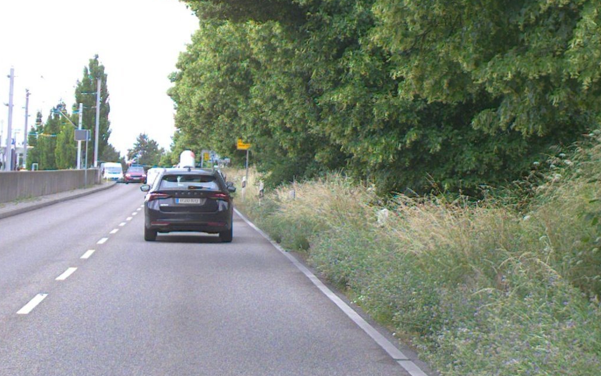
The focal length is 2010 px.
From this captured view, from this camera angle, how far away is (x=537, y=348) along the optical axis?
39.1 ft

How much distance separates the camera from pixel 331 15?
3018 centimetres

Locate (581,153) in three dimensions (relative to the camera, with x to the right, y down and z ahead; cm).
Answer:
(417, -52, 3004)

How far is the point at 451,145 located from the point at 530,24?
12.9m

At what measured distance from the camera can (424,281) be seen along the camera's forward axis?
1934 cm

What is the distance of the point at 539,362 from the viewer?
1146cm

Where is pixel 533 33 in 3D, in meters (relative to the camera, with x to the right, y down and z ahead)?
(1.99, -1.32, 17.36)

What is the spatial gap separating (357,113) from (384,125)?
88cm

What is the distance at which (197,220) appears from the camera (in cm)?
3856

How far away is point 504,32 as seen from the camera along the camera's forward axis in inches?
667

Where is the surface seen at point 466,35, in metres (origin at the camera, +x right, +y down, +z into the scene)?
(1.52, -1.40, 18.62)

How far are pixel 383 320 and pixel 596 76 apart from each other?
671 cm

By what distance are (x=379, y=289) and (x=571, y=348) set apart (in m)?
10.8

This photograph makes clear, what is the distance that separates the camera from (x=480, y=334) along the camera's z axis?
1402cm

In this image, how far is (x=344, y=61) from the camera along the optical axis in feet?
99.1

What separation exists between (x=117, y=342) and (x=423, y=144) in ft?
42.1

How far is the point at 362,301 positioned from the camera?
77.0ft

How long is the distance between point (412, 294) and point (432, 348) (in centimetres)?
224
